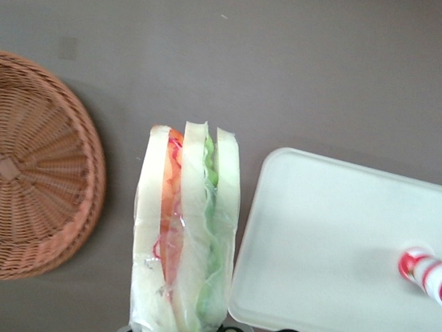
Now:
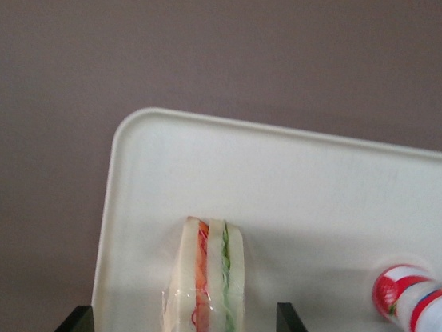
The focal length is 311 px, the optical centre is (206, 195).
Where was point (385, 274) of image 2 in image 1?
[407, 252]
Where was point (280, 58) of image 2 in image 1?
[364, 124]
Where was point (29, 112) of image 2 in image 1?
hidden
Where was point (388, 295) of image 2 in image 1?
[408, 264]
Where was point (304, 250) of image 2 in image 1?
[363, 235]
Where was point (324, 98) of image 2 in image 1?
[386, 149]
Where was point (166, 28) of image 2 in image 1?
[299, 98]
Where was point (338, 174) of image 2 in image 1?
[388, 194]
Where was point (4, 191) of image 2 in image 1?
hidden
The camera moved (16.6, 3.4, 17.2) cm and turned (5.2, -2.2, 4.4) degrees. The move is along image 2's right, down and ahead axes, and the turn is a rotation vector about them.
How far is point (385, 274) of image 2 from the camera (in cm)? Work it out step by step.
Same point in image 1: (407, 252)
Lens distortion: small
Without the rotation = (407, 252) rotated by (-5.2, 2.2, -4.4) degrees = (434, 267)
Disparity in x = 434 - 385 = 49 px
Pixels from centre = 434 - 206 = 228 px
Depth = (focal length * move right - pixels from centre * move ahead) / disparity = (311 * 16.6 - 228 * 17.2) / 49 = (5162.6 - 3921.6) / 49 = 1241 / 49 = 25.3 cm
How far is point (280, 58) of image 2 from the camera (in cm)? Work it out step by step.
Same point in image 1: (364, 124)
Lens distortion: small
Without the rotation = (364, 124) rotated by (-5.2, 2.2, -4.4) degrees = (371, 140)
Disparity in x = 371 - 280 = 91 px
Pixels from centre = 371 - 206 = 165 px
Depth = (focal length * move right - pixels from centre * move ahead) / disparity = (311 * 16.6 - 165 * 17.2) / 91 = (5162.6 - 2838) / 91 = 2324.6 / 91 = 25.5 cm
